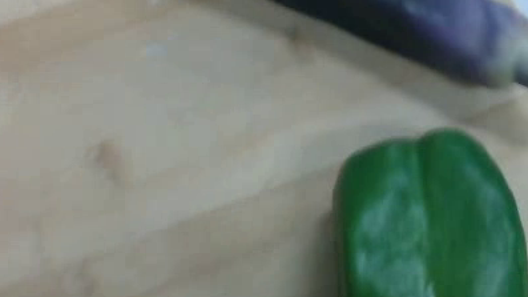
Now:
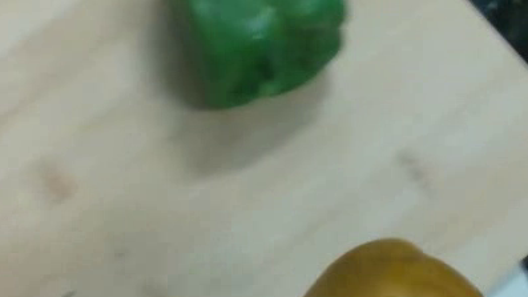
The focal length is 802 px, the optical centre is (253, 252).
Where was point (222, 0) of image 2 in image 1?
[390, 277]
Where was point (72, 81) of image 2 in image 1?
[215, 280]
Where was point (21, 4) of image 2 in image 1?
[191, 185]
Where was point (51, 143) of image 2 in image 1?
out of view
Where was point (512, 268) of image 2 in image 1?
out of view
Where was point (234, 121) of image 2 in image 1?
out of view
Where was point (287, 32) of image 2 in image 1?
out of view
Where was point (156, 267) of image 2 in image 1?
out of view
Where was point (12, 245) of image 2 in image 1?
out of view
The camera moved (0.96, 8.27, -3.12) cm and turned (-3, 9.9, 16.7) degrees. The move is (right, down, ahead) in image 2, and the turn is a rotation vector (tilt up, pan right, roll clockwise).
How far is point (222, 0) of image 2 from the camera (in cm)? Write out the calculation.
Same point in image 1: (390, 277)
Lens distortion: small
Without the rotation = (390, 277) rotated by (3, -9.9, -16.7) degrees = (247, 215)
Parallax in y = 215 − 0 = 215 px
Pixels from centre = 215 − 252 = -37 px
Depth = (focal length × move down − pixels from centre × move ahead) / parallax = (802 × 8.27 − (-37) × (-3.12)) / 215 = (6632.54 − 115.44) / 215 = 6517.1 / 215 = 30.3 cm
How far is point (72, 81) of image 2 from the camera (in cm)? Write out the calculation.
Same point in image 1: (215, 280)
Lens distortion: small
Without the rotation = (215, 280) rotated by (3, -9.9, -16.7) degrees = (79, 269)
Parallax in y = 269 − 81 = 188 px
Pixels from centre = 269 − 252 = 17 px
Depth = (focal length × move down − pixels from centre × move ahead) / parallax = (802 × 8.27 − 17 × (-3.12)) / 188 = (6632.54 − (-53.04)) / 188 = 6685.58 / 188 = 35.6 cm
